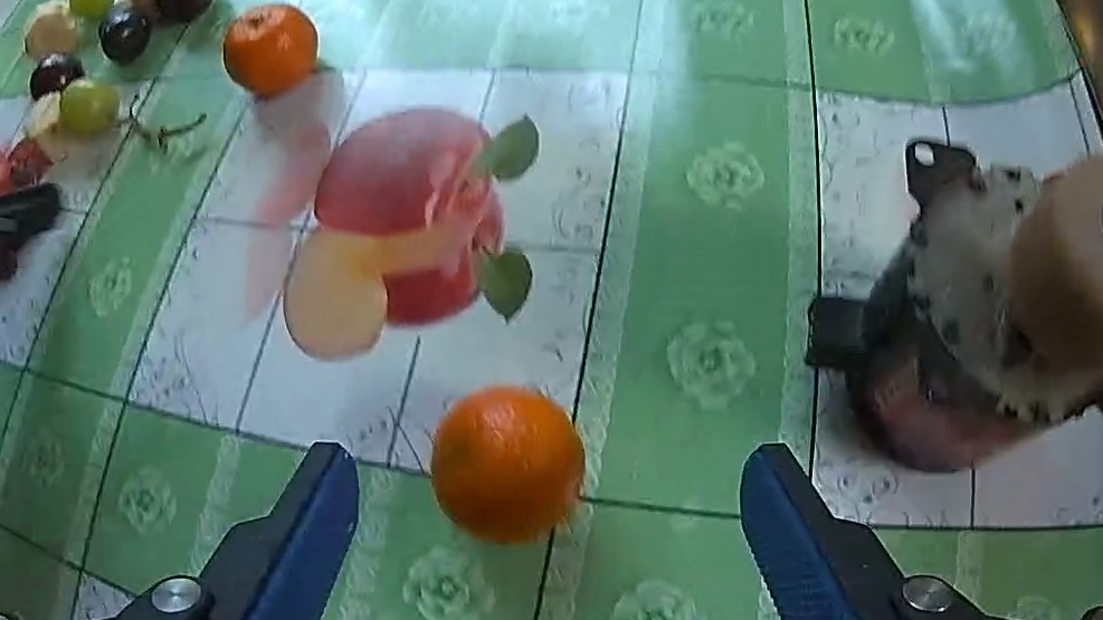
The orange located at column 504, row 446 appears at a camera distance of 140 mm.
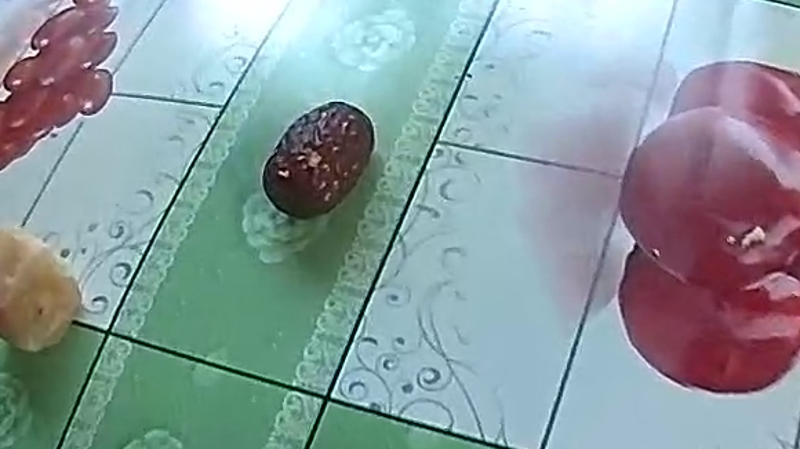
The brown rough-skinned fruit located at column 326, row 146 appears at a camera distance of 187 mm.
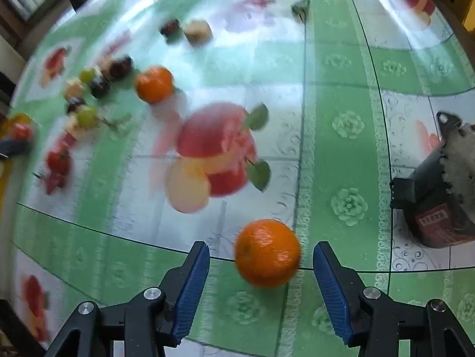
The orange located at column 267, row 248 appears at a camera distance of 107 mm.
